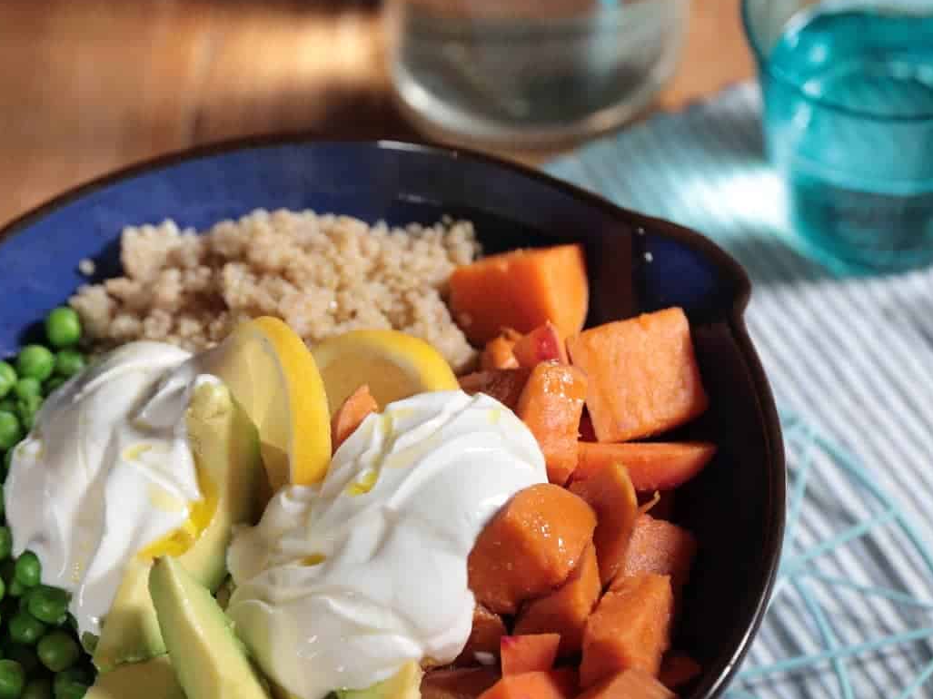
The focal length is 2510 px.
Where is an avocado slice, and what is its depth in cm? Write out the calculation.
Pixel: (206, 549)
Opposite edges: (115, 665), (243, 411)
Size in pixels = sqrt((243 - 115)**2 + (665 - 411)**2) = 284 px
True size ~ 5.8 cm
Distance = focal length * true size / size in pixels = 2510 * 5.8 / 284 = 51.3 cm
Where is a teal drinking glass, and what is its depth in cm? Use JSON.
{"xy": [898, 66], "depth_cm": 66.4}
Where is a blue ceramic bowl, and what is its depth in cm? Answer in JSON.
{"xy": [206, 197], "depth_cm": 57.9}
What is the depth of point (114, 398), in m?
0.524
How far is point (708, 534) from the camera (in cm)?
53.4
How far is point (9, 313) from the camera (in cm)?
56.4
